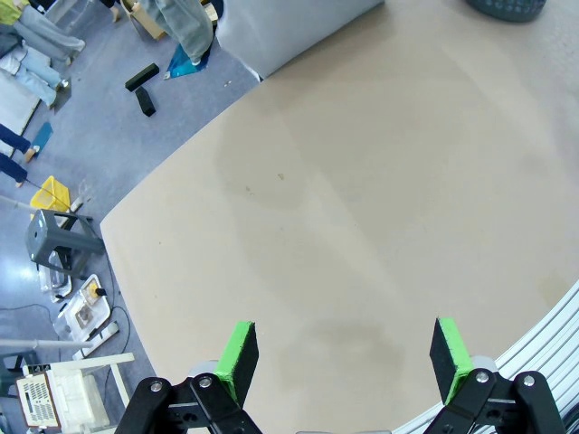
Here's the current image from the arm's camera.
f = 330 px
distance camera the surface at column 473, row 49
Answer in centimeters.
44.8

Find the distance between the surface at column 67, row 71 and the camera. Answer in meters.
2.591

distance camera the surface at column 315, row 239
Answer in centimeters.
46.8

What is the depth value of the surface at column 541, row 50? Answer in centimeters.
40.3

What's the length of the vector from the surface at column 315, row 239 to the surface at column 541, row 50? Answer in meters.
0.546

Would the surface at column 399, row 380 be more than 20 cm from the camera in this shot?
yes

